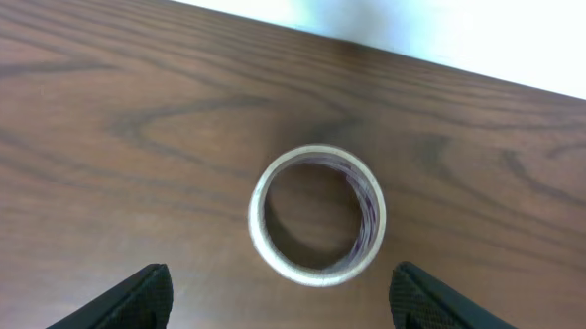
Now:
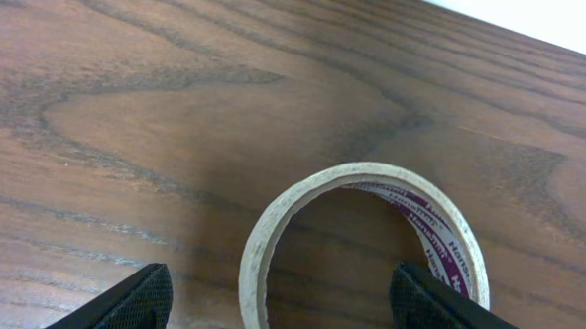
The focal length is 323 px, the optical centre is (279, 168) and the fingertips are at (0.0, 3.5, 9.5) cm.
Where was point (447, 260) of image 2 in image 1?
[367, 200]
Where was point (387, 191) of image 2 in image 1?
[330, 162]
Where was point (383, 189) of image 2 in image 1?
[328, 161]
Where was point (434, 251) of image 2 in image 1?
[361, 196]
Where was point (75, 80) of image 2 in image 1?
[152, 108]
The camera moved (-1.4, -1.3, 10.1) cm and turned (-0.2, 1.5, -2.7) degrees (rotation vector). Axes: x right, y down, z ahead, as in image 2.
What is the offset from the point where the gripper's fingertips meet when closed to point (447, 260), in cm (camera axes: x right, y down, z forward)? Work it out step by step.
In image 1: (367, 200)
Lens distortion: small
Without the rotation = (367, 200) rotated by (0.2, -1.5, 2.7) degrees = (356, 203)
Disparity in x = 356 − 447 = -91 px
Pixels from centre = 356 − 279 = 77 px
Depth = (focal length × move right − pixels from centre × move ahead) ÷ disparity = (323 × (-1.4) − 77 × 10.1) ÷ (-91) = (-452.2 − 777.7) ÷ (-91) = -1229.9 ÷ (-91) = 13.5 cm
Right of the camera = (x − centre x) × depth ÷ focal length = (447 − 279) × 13.5 ÷ 323 = 7.0 cm
Down from the camera = (y − centre y) × depth ÷ focal length = (260 − 168) × 13.5 ÷ 323 = 3.8 cm
Offset = (right, down, depth) − fingertips = (7.0, 3.8, 13.5) − (0.0, 3.5, 9.5) = (7.0, 0.3, 4.0) cm
Between the fingers? no
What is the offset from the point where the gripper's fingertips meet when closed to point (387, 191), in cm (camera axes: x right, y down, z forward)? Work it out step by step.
In image 1: (330, 162)
Lens distortion: small
Without the rotation = (330, 162) rotated by (0.2, -1.5, 2.7) degrees = (322, 163)
Disparity in x = 322 − 387 = -65 px
Pixels from centre = 322 − 279 = 43 px
Depth = (focal length × move right − pixels from centre × move ahead) ÷ disparity = (323 × (-1.4) − 43 × 10.1) ÷ (-65) = (-452.2 − 434.3) ÷ (-65) = -886.5 ÷ (-65) = 13.6 cm
Right of the camera = (x − centre x) × depth ÷ focal length = (387 − 279) × 13.6 ÷ 323 = 4.5 cm
Down from the camera = (y − centre y) × depth ÷ focal length = (191 − 168) × 13.6 ÷ 323 = 1.0 cm
Offset = (right, down, depth) − fingertips = (4.5, 1.0, 13.6) − (0.0, 3.5, 9.5) = (4.5, -2.5, 4.1) cm
Between the fingers? no
